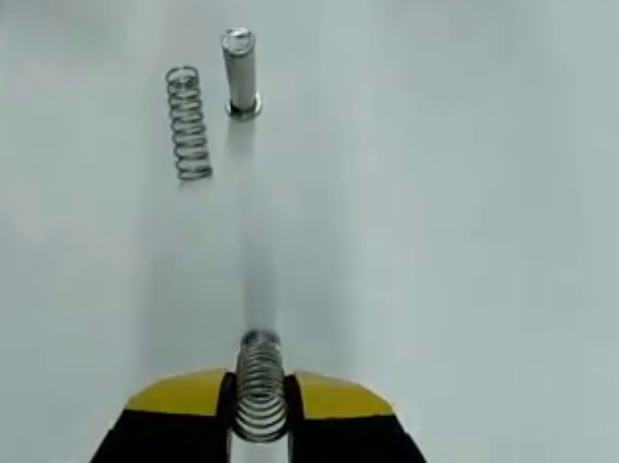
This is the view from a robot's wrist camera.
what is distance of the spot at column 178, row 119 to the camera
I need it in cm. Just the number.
18.3
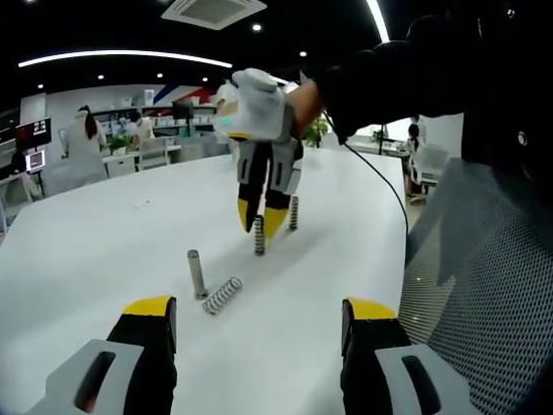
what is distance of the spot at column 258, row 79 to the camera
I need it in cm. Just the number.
17.2
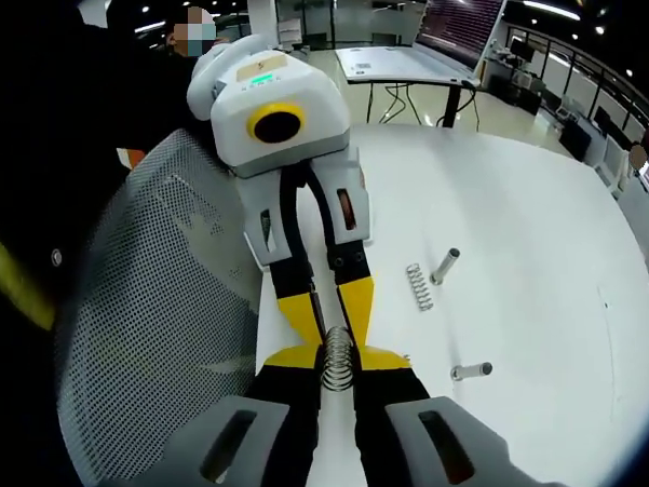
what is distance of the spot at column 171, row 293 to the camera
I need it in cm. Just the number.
17.2
